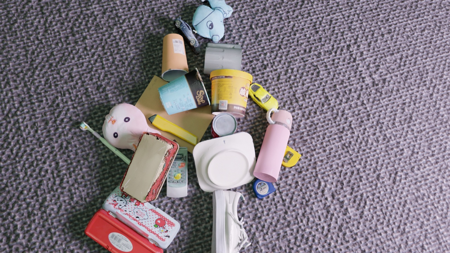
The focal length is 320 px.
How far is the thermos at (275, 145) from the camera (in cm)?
87.9
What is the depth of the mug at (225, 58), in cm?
94.1
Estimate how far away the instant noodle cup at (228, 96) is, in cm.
89.4
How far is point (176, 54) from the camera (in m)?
0.885
